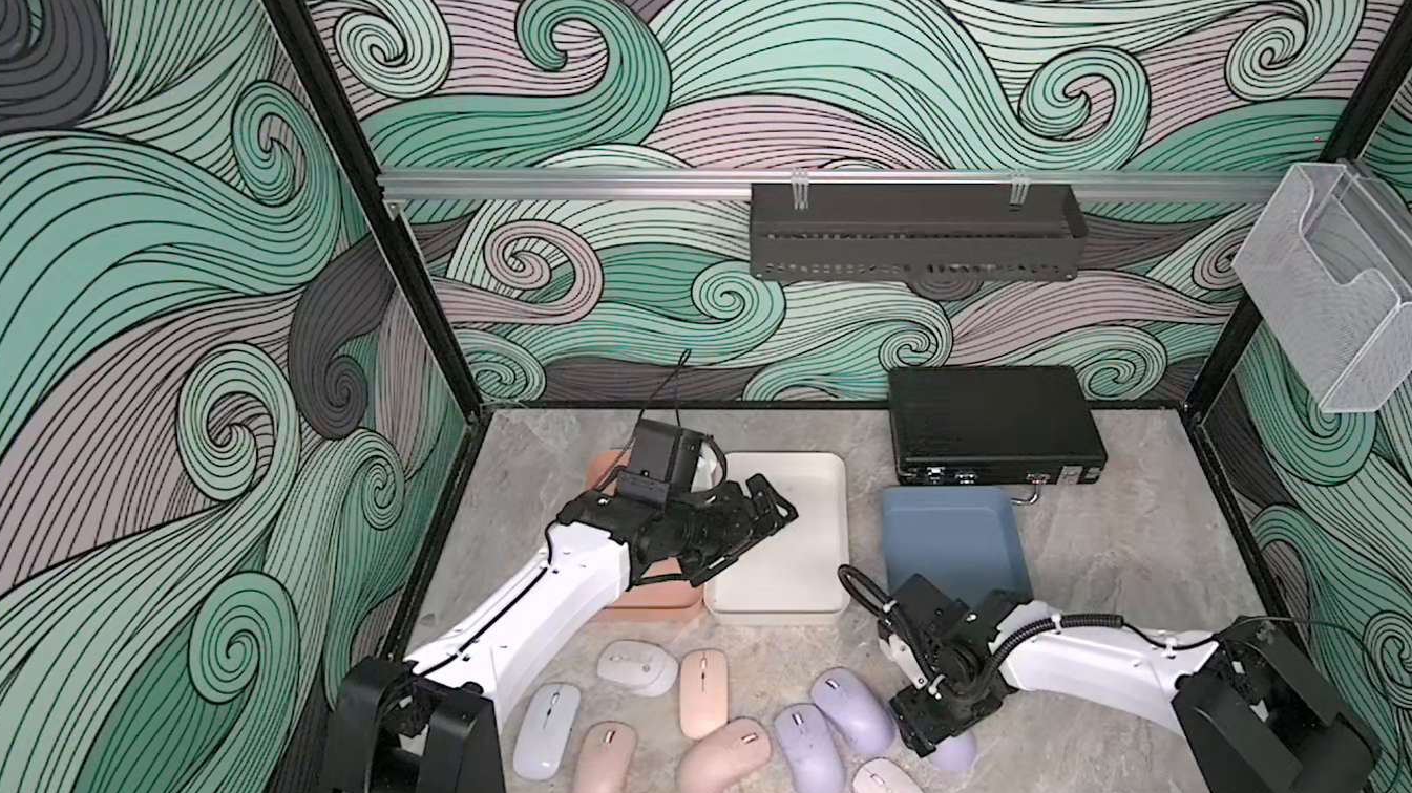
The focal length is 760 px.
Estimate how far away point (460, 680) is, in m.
0.46
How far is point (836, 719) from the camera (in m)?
0.88
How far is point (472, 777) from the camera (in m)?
0.44
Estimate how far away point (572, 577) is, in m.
0.56
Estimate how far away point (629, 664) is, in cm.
92.0
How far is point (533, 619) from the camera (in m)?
0.52
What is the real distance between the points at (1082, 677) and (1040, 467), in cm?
58.2
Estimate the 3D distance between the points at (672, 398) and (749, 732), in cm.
59.1
